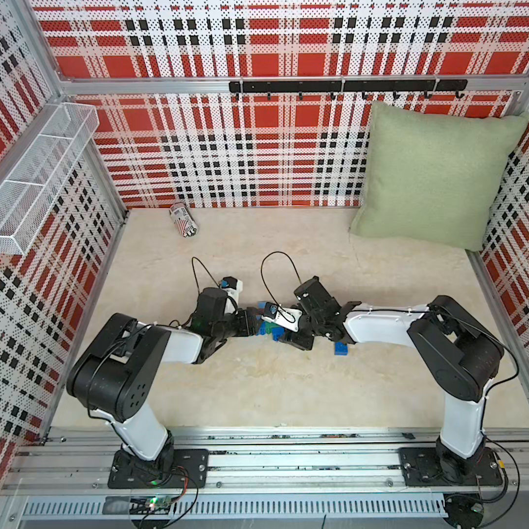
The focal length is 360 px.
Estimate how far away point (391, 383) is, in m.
0.871
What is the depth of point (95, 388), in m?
0.470
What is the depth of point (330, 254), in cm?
111.7
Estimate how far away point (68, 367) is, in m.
0.940
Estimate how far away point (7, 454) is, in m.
0.748
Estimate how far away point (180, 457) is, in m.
0.759
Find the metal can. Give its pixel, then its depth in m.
(186, 225), 1.157 m
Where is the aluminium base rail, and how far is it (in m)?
(255, 479), 0.742 m
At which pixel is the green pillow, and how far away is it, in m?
(423, 167), 0.986 m
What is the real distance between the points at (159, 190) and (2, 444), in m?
0.786
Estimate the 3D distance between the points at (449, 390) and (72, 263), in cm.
96.1
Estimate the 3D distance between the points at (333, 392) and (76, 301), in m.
0.745
